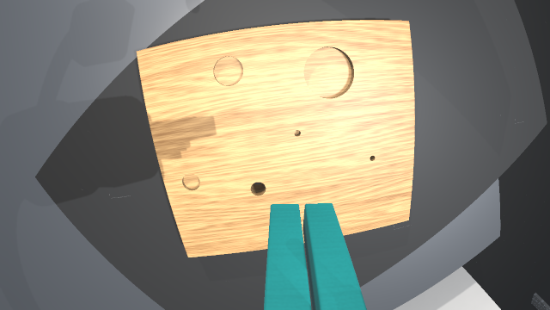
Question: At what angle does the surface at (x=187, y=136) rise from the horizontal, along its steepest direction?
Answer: 0°

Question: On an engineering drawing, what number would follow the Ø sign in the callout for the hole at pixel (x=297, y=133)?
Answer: 0.5cm

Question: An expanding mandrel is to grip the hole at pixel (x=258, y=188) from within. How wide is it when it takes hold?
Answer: 1.2cm

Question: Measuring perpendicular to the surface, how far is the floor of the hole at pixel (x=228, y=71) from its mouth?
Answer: 0.4cm

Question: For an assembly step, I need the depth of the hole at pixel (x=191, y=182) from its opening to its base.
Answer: 0.4cm

